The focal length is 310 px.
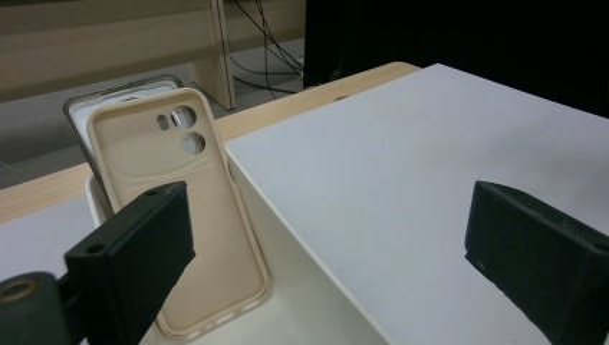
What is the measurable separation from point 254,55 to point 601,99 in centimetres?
196.7

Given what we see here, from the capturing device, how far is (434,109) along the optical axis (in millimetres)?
496

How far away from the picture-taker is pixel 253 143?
0.416m

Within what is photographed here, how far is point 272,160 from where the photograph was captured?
387 mm

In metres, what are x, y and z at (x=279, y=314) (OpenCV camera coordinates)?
(-0.019, 0.108, 0.237)

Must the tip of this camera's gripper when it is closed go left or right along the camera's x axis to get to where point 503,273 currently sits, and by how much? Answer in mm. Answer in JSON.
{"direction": "right", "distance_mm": 44}

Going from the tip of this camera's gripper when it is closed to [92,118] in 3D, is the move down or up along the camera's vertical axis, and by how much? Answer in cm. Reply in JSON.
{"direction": "up", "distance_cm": 4.4}

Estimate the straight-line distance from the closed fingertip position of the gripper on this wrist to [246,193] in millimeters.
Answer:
127

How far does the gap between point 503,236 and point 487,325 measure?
0.200 metres

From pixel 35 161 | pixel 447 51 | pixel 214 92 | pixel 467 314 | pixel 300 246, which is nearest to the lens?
pixel 300 246

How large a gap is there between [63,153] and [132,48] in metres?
0.637

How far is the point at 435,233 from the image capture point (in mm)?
303

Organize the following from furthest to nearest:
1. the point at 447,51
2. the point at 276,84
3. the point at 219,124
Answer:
the point at 276,84 > the point at 447,51 > the point at 219,124

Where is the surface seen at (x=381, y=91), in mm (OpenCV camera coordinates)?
(135, -143, 547)

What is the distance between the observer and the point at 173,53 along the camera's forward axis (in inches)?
58.95

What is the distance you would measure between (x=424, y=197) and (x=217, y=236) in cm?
22.4

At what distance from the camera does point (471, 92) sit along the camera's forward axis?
0.544 metres

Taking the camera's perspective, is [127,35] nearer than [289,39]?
Yes

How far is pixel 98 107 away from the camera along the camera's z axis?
0.209 meters

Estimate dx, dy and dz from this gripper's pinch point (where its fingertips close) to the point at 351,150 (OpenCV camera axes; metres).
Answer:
(0.051, -0.037, 0.294)

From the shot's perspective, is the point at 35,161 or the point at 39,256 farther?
the point at 35,161

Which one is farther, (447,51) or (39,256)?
(447,51)

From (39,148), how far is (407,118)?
72.16 inches

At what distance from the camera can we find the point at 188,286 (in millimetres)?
230

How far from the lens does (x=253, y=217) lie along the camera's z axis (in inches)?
9.30

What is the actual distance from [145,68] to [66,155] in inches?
22.85

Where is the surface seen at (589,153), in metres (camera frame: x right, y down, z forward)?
(0.379, -0.026, 0.411)
